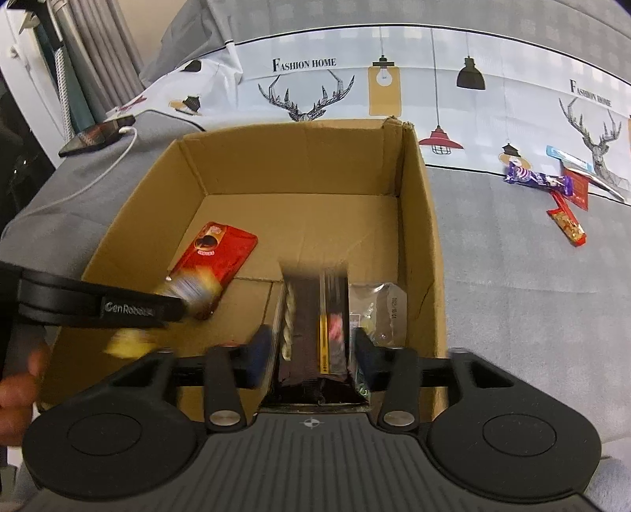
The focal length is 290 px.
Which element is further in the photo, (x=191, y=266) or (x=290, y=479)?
(x=191, y=266)

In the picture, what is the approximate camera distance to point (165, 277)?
0.322 m

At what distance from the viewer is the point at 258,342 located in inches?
4.06

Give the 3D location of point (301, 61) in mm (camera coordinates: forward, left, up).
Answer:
(486, 23, 397)

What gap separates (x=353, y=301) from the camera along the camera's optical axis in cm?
26.9

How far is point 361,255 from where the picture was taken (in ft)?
0.997

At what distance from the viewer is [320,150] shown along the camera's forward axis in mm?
316

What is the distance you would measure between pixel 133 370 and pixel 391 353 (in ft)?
0.271

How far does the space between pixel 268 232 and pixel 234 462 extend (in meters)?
0.311

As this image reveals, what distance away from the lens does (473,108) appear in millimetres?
433

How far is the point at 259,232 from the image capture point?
0.345 m

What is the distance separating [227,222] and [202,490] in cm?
35.1

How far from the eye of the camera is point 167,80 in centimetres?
43.8

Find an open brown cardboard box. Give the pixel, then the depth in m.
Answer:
(299,157), 0.329 m

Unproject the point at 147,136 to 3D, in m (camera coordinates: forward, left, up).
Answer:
(0.326, 0.223, 0.168)

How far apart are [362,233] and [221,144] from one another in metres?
0.200

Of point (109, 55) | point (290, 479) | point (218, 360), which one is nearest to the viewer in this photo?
point (290, 479)

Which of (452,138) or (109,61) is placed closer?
(452,138)

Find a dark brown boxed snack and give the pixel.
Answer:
(315, 315)
